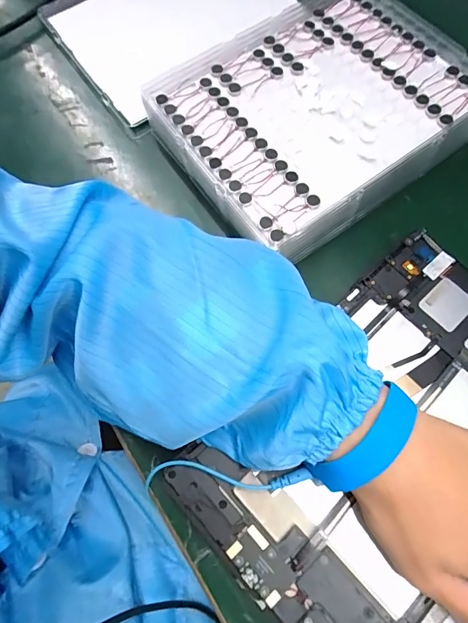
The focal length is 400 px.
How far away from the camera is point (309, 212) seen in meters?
0.271

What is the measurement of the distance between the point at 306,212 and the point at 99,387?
0.170m

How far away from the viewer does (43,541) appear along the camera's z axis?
0.298 meters

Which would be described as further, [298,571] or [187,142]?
[187,142]

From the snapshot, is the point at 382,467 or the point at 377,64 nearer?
the point at 382,467

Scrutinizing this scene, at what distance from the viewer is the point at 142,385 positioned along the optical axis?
0.214 m

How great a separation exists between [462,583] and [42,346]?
0.254 metres

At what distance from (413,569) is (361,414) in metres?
0.085

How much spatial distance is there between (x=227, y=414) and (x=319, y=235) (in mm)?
141

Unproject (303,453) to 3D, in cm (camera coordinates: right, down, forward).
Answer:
(3.4, 7.0, 19.7)

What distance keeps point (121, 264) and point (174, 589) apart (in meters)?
0.327

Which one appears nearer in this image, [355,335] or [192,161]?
[355,335]

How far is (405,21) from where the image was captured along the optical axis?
1.038 ft

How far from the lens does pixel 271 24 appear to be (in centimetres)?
31.9

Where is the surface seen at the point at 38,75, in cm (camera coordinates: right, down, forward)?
(-17.4, -20.9, 36.8)

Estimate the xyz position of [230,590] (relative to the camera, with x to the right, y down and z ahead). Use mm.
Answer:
(-2, 158, 227)

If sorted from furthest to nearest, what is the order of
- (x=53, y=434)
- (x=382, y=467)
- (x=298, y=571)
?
1. (x=53, y=434)
2. (x=298, y=571)
3. (x=382, y=467)

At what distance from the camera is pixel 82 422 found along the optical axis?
0.430 metres

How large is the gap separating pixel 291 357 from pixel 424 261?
0.152 meters

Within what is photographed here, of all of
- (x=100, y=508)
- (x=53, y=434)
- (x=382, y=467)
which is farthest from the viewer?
(x=53, y=434)

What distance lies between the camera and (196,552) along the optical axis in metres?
0.236

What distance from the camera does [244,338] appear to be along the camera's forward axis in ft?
0.669

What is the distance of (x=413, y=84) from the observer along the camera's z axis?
0.298 m
